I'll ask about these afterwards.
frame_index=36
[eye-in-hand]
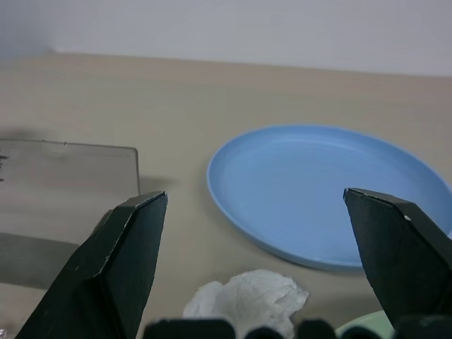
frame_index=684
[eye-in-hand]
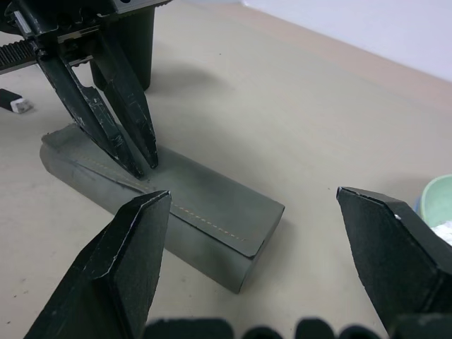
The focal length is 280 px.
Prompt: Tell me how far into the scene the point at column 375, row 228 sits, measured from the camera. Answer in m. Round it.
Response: It's roughly 0.08 metres from the lens.

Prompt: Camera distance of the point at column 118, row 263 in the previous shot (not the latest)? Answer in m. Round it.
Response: 0.06 metres from the camera.

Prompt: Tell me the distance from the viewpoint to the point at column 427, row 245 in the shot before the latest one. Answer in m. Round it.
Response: It's about 0.06 metres away.

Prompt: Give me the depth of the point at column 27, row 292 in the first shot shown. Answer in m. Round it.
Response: Around 0.17 metres.

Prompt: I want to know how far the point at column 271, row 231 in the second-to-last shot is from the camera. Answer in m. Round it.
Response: The camera is 0.21 metres from the point at column 271, row 231 in the second-to-last shot.

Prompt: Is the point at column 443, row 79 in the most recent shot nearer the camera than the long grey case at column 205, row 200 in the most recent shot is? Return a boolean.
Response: false

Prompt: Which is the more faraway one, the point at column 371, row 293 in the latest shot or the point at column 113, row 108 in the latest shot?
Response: Looks like the point at column 113, row 108 in the latest shot.

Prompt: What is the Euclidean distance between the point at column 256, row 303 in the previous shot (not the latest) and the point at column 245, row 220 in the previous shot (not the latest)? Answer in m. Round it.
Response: I get 0.08 metres.

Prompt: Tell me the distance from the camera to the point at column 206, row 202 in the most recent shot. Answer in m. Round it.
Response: Somewhere near 0.12 metres.

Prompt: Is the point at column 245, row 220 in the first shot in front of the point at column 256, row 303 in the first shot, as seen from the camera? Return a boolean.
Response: false

